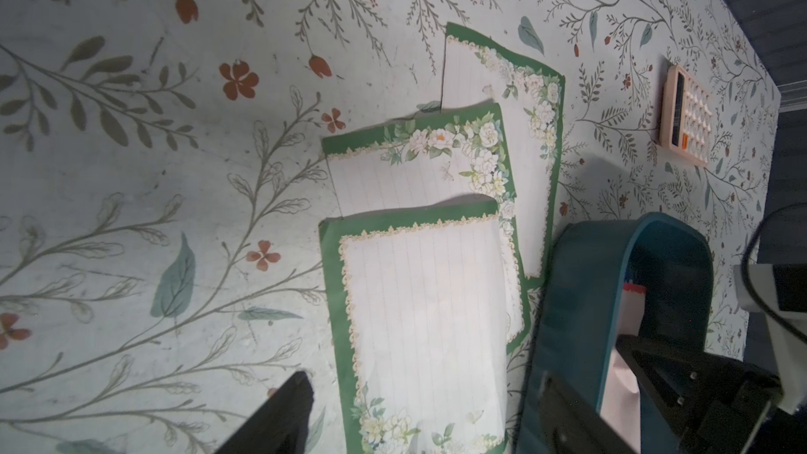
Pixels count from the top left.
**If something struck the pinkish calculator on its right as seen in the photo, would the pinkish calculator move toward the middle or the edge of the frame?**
the middle

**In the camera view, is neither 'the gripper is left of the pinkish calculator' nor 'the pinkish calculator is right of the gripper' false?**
yes

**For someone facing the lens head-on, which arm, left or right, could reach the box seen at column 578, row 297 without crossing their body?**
left

